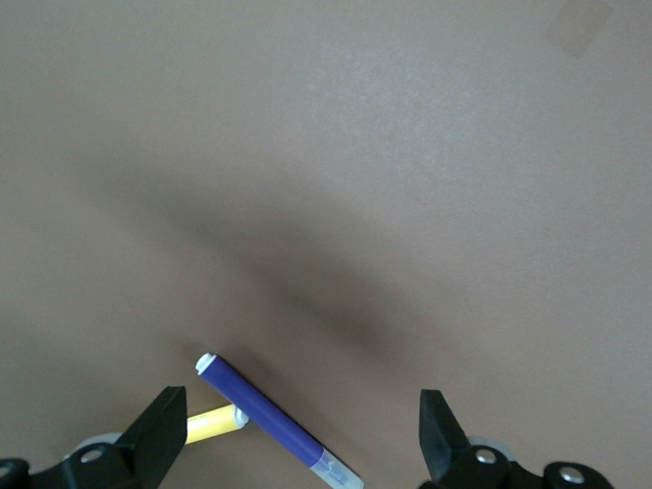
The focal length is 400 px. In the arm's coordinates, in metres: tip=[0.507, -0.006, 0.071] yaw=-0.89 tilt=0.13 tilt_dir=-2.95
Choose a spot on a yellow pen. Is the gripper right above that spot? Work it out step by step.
Yellow pen: pixel (214, 424)
Spot straight below the gripper: (320, 324)
Error right in the picture ≈ -0.067 m
Error up in the picture ≈ -0.064 m
Picture right, in the arm's axes = (cos(yaw), sin(yaw)) = (cos(-0.89), sin(-0.89)) = (0.629, -0.777)
Picture up, in the arm's axes = (-sin(yaw), cos(yaw)) = (0.777, 0.629)
Move = error right · picture right + error up · picture up = -0.067 · (0.629, -0.777) + (-0.064) · (0.777, 0.629) = (-0.092, 0.012) m
New position = tip + move = (0.507, -0.006) + (-0.092, 0.012) = (0.415, 0.006) m
Distance to move = √((-0.092)² + 0.012²) = 0.093 m
Lined up (within 0.02 m)? 0.093 ≥ 0.02, so no
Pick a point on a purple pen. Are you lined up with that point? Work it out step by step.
Purple pen: pixel (270, 420)
Spot straight below the gripper: (320, 324)
Error right in the picture ≈ -0.031 m
Error up in the picture ≈ -0.059 m
Picture right, in the arm's axes = (cos(yaw), sin(yaw)) = (cos(-0.89), sin(-0.89)) = (0.629, -0.777)
Picture up, in the arm's axes = (-sin(yaw), cos(yaw)) = (0.777, 0.629)
Move = error right · picture right + error up · picture up = -0.031 · (0.629, -0.777) + (-0.059) · (0.777, 0.629) = (-0.065, -0.013) m
New position = tip + move = (0.507, -0.006) + (-0.065, -0.013) = (0.442, -0.019) m
Distance to move = √((-0.065)² + (-0.013)²) = 0.066 m
Lined up (within 0.02 m)? 0.066 ≥ 0.02, so no
